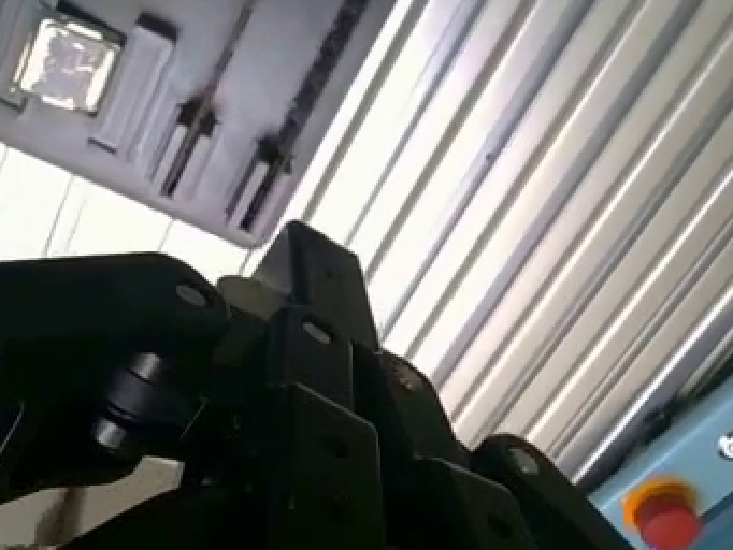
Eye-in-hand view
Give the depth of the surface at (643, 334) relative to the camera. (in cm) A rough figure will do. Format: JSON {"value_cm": 43}
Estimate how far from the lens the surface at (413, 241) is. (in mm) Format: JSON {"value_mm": 399}
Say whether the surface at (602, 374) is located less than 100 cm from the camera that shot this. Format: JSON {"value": true}
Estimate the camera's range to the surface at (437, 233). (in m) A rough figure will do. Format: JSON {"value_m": 0.40}
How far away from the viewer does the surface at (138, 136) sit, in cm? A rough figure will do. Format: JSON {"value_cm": 35}
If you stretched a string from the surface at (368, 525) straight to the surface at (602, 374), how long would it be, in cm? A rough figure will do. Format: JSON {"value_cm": 38}
